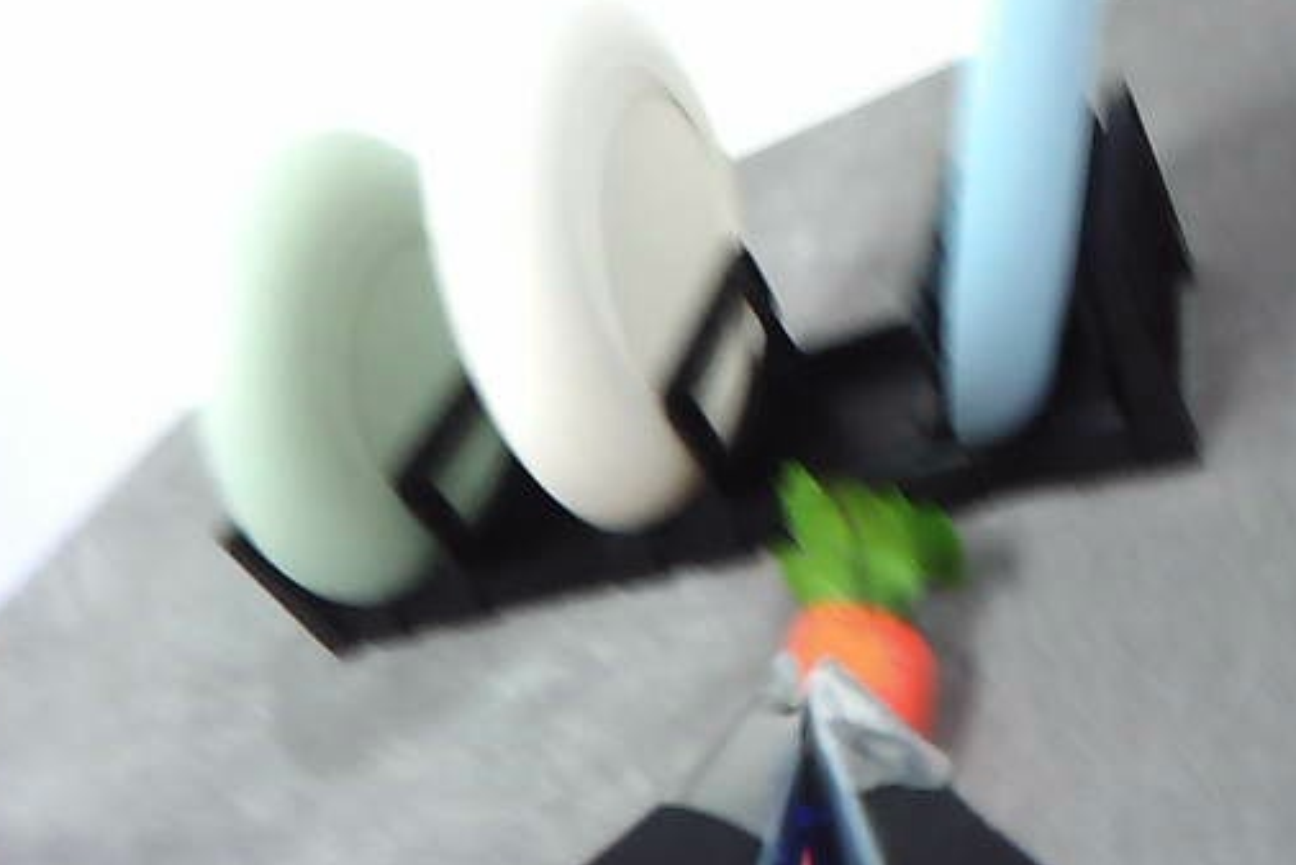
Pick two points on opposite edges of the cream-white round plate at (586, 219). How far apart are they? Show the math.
Actual size ≈ 17.2 cm
Edge pixels: (547, 34), (648, 522)
Apparent size = sqrt((648 - 547)^2 + (522 - 34)^2) = 498 px
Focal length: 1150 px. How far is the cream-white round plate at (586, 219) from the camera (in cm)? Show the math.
Distance = focal length * actual size / apparent size = 1150 * 17.2 / 498 = 39.7 cm
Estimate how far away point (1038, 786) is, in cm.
30.3
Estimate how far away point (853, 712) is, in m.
0.118
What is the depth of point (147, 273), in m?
0.998
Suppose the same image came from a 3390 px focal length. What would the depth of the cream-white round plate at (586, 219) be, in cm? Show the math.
Distance = focal length * actual size / apparent size = 3390 * 17.2 / 498 = 117.1 cm
